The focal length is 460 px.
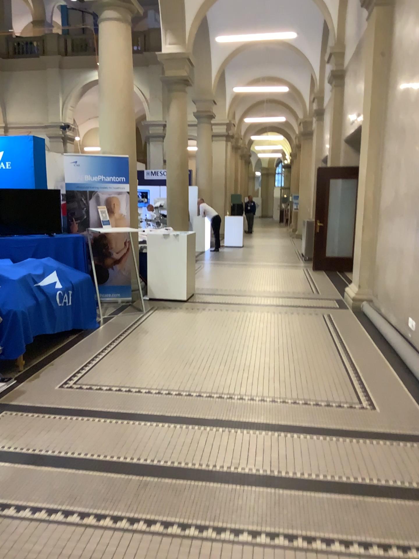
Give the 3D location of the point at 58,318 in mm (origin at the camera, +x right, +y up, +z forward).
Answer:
(-1447, -439, 4469)

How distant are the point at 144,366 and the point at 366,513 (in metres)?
2.36

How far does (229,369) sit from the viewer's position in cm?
412

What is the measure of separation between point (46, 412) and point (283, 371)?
1997 mm

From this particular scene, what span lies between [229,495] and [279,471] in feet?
1.20

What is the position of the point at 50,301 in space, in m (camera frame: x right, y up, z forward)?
(-1.49, -0.26, 4.34)

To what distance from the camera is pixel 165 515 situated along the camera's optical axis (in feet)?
7.15

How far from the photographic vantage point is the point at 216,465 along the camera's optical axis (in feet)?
8.61

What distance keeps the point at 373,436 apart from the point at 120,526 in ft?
5.56

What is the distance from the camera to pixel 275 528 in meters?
2.10

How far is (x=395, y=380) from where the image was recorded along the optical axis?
12.9ft

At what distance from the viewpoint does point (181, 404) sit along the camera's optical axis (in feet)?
11.1

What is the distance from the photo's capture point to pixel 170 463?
8.65ft

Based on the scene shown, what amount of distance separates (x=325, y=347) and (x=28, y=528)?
334cm

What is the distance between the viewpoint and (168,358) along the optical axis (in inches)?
173

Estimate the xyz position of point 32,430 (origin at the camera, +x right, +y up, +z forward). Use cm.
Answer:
(-112, -100, 295)

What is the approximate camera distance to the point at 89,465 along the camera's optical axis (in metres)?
2.59
